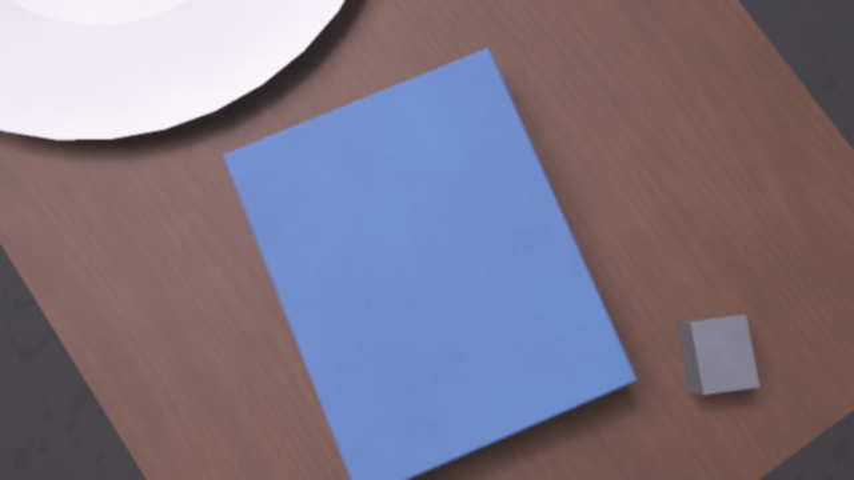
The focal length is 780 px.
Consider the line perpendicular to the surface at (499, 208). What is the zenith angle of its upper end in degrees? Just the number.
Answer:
0
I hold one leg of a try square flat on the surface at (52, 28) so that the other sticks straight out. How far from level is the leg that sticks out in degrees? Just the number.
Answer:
72
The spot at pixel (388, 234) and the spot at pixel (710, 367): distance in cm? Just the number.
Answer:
13.5
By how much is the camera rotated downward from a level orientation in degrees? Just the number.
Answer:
83
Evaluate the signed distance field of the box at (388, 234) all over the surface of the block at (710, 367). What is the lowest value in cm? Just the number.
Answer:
2.7
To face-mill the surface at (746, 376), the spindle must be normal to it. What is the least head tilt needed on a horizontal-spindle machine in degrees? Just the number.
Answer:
90
